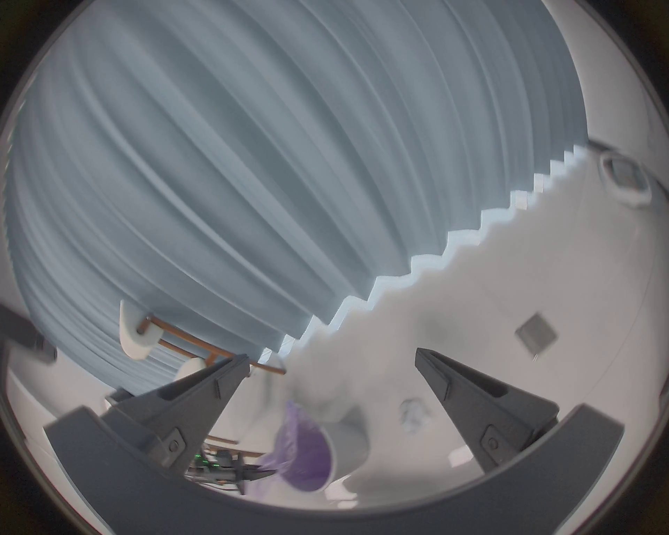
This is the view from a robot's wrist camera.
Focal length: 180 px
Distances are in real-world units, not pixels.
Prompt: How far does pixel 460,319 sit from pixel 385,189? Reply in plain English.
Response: Going straight from pixel 385,189 to pixel 460,319 covers 510 mm.

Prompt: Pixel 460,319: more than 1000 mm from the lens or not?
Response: no

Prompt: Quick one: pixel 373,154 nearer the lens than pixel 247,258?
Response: yes

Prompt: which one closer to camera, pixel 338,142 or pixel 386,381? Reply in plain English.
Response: Between pixel 338,142 and pixel 386,381, the one more in the foreground is pixel 338,142.

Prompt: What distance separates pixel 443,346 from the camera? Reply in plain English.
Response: The range from the camera to pixel 443,346 is 522 mm.

